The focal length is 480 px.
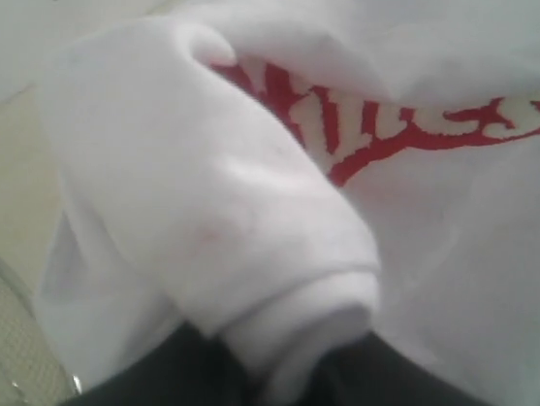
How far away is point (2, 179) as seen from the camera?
0.386 m

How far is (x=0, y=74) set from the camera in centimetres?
39.9

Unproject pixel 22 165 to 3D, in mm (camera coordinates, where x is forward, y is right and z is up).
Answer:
(391, -200, 30)

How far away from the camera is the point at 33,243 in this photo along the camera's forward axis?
36.1cm

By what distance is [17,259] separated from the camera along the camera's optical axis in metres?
0.356

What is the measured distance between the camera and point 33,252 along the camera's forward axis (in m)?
0.359

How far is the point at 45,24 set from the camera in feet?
1.291

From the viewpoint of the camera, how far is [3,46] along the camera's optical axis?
15.08 inches

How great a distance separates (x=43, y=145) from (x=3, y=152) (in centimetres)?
3.1

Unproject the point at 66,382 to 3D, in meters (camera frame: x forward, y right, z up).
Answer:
(0.328, -0.136, -0.119)

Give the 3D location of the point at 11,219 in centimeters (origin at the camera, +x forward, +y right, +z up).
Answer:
(37.1, -19.8, -1.2)

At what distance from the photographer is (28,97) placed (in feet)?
1.379

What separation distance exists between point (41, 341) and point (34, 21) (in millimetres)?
247

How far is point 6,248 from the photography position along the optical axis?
0.360m
